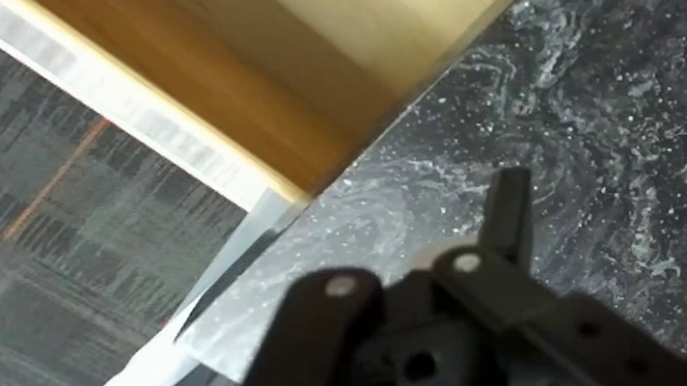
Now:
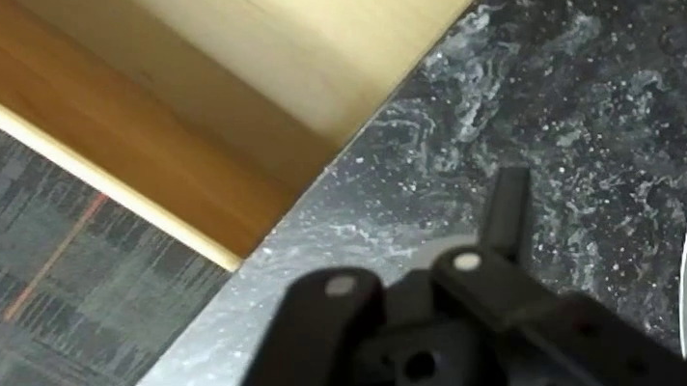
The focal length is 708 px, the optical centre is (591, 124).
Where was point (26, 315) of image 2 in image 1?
[26, 235]
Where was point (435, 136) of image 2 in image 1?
[515, 81]
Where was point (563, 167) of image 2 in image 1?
[632, 116]
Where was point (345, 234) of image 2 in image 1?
[422, 169]
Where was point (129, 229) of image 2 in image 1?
[131, 154]
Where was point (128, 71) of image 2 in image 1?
[183, 1]
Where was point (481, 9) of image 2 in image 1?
out of view
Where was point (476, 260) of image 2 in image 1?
on the gripper
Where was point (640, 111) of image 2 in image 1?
out of view
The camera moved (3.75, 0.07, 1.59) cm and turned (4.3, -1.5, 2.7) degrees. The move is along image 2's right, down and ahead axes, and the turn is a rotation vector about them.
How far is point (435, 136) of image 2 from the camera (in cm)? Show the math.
Match in image 1: (515, 81)
Lens distortion: small
With the camera's turn undone = (515, 81) rotated by (-4.3, 1.5, -2.7) degrees = (533, 137)
Parallax in x = 533 - 435 = 98 px
Pixels from centre = 533 - 591 = -58 px
Depth = (focal length * move right - pixels from centre * move ahead) / parallax = (708 * 3.75 - (-58) * 1.59) / 98 = (2655 - (-92.22)) / 98 = 2747.22 / 98 = 28.0 cm
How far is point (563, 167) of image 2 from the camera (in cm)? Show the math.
Match in image 1: (632, 116)
Lens distortion: small
With the camera's turn undone = (632, 116) rotated by (-4.3, 1.5, -2.7) degrees = (652, 167)
Parallax in x = 652 - 563 = 89 px
Pixels from centre = 652 - 591 = 61 px
Depth = (focal length * move right - pixels from centre * move ahead) / parallax = (708 * 3.75 - 61 * 1.59) / 89 = (2655 - 96.99) / 89 = 2558.01 / 89 = 28.7 cm
